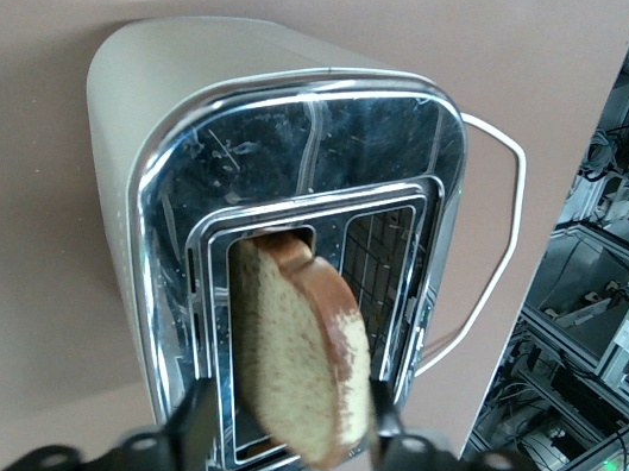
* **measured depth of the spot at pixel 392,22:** 14in
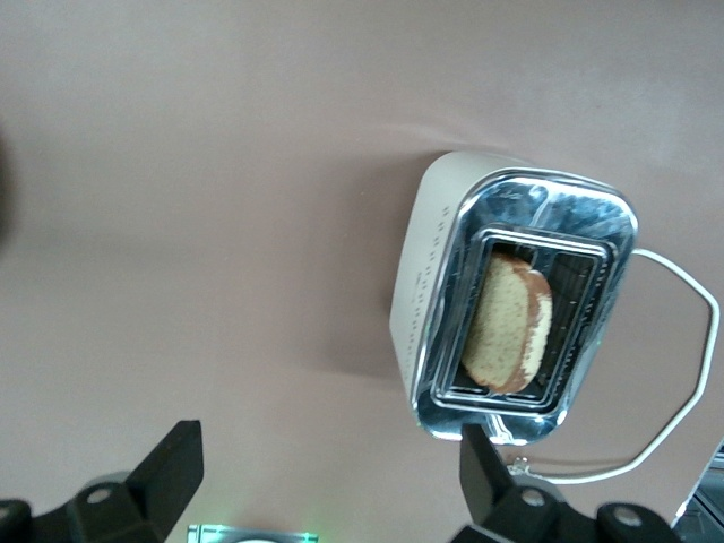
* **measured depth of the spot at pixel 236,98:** 18in
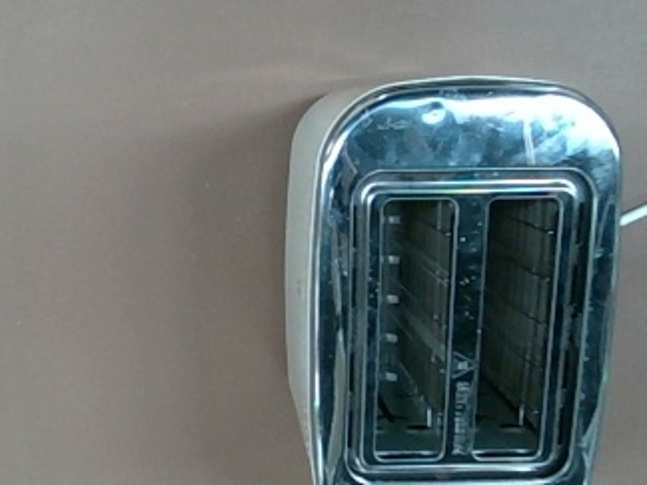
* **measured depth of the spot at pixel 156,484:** 23in
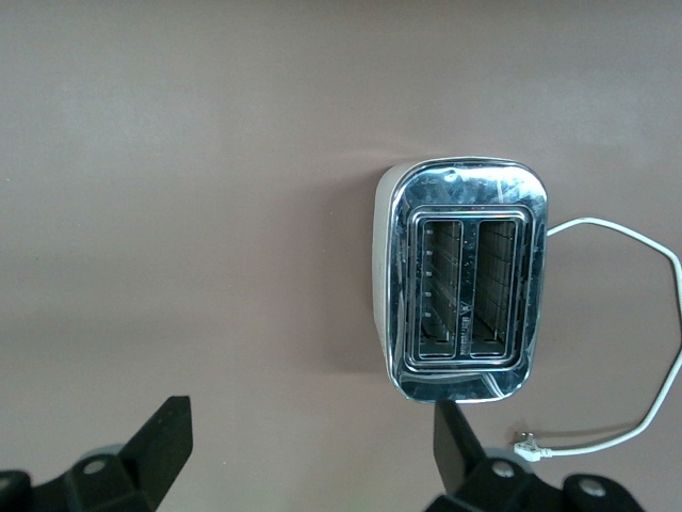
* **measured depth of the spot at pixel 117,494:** 4in
